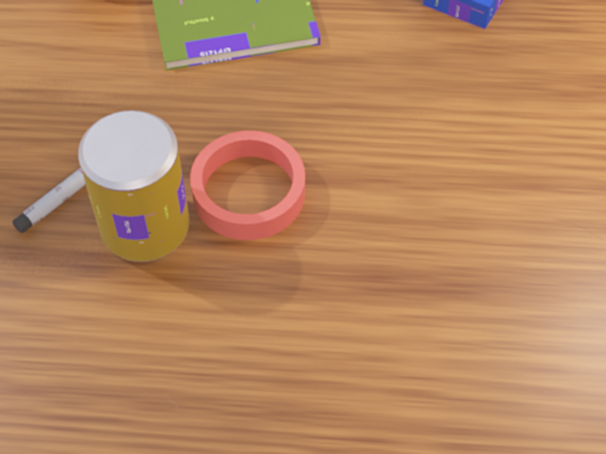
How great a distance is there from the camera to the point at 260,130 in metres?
0.984

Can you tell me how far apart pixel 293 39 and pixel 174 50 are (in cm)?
10.8

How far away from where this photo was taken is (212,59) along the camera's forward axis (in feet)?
3.363

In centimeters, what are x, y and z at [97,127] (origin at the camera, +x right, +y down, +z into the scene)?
(-15.6, -7.5, 84.8)

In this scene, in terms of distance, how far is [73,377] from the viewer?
85.6 centimetres

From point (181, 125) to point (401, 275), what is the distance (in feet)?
0.794

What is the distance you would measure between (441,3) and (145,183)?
37.8cm

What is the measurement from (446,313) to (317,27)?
0.310m

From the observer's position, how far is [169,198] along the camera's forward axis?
2.805 ft

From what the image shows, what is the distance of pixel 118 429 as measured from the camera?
832 millimetres

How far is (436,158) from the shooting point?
3.172 feet

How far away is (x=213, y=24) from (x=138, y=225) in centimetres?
25.9

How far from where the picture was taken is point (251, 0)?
3.455 ft

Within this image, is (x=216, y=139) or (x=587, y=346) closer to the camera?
(x=587, y=346)

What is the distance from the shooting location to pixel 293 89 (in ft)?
3.312

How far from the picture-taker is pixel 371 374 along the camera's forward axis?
856 mm

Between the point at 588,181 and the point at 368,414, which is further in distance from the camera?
the point at 588,181

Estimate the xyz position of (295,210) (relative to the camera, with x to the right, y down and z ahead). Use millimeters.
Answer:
(-6, -14, 925)

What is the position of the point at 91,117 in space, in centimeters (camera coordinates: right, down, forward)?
(-18.7, -9.7, 99.3)

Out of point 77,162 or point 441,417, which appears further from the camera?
point 77,162

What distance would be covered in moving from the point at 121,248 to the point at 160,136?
0.106 meters
